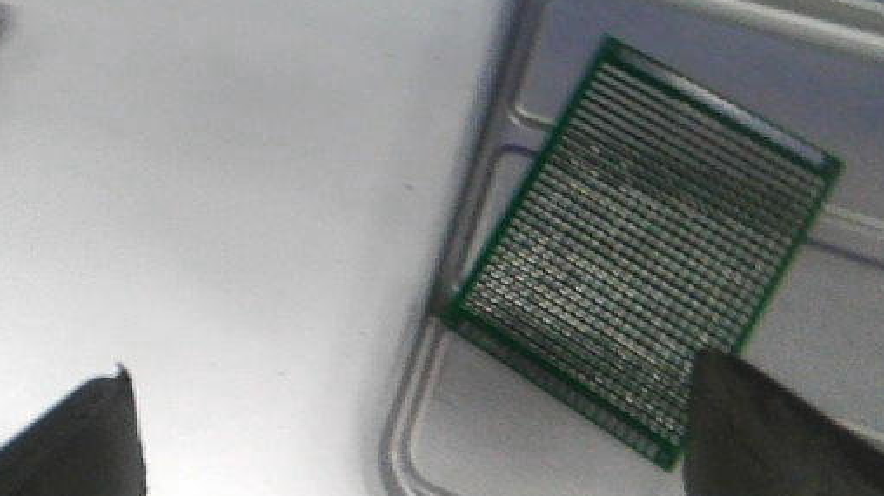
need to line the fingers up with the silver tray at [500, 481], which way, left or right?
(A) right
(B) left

A

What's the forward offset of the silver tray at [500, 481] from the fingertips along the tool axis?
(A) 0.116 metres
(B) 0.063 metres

B

